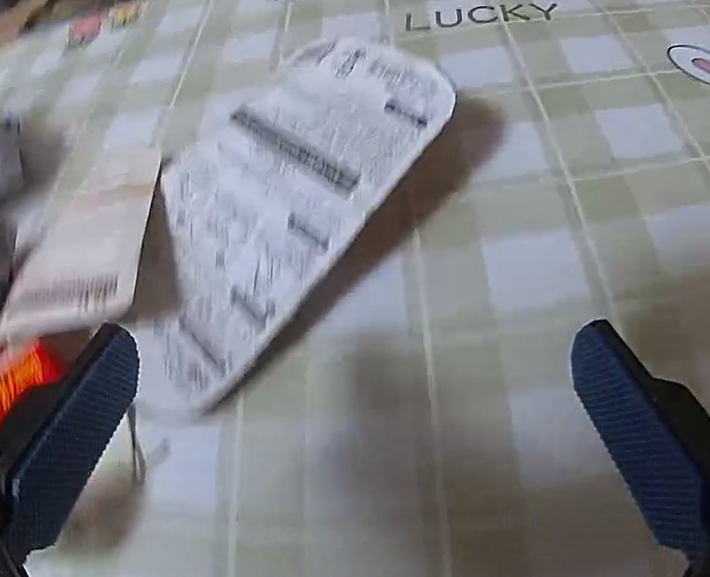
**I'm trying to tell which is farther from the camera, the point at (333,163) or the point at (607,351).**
the point at (333,163)

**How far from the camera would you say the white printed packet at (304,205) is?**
19.5 centimetres

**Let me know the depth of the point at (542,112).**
22.9 centimetres

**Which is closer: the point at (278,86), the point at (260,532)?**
the point at (260,532)

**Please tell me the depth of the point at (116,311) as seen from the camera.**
18.2 centimetres

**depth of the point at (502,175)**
21.6 centimetres

